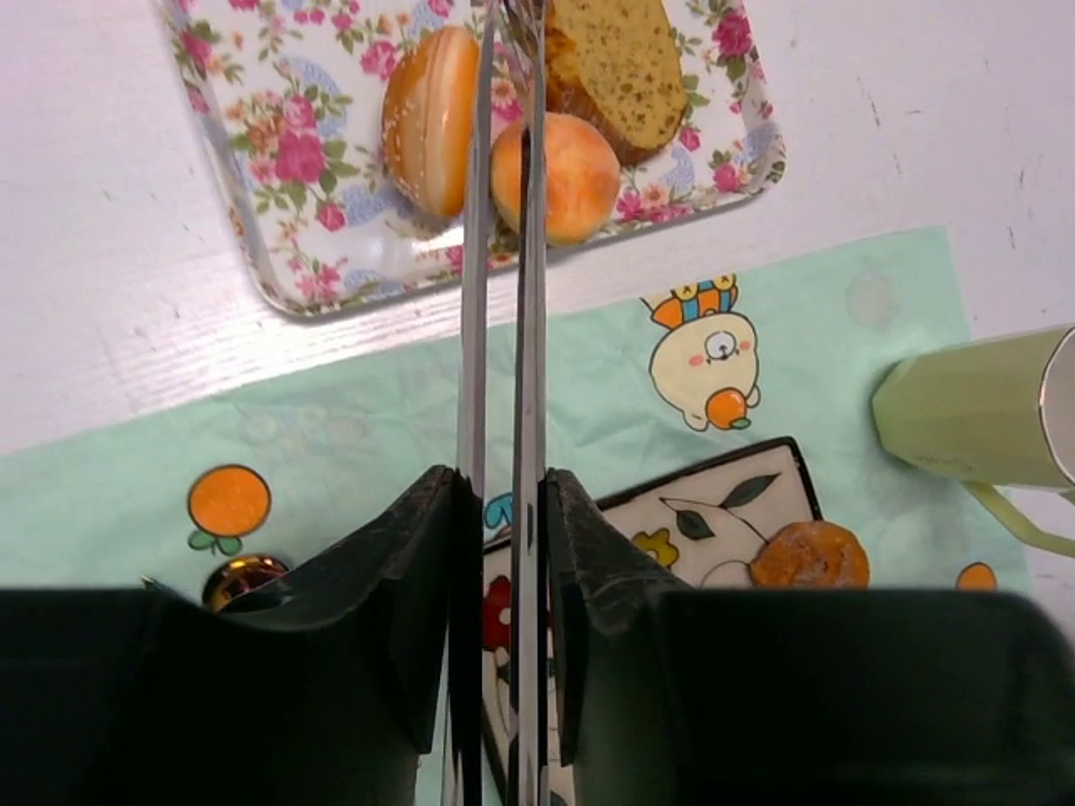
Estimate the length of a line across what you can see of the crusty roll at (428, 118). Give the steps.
True size: about 4.0 cm
Endpoints: (382, 114), (470, 123)
Size in pixels = sqrt((470 - 382)^2 + (123 - 114)^2) = 88 px
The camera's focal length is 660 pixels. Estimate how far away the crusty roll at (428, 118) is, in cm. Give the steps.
Distance from the camera = focal length * true size / size in pixels = 660 * 4.0 / 88 = 30.0 cm
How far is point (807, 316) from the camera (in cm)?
39.0
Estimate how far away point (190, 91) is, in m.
0.285
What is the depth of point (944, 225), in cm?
42.4
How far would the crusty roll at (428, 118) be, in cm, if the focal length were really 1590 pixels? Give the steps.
Distance from the camera = focal length * true size / size in pixels = 1590 * 4.0 / 88 = 72.3 cm
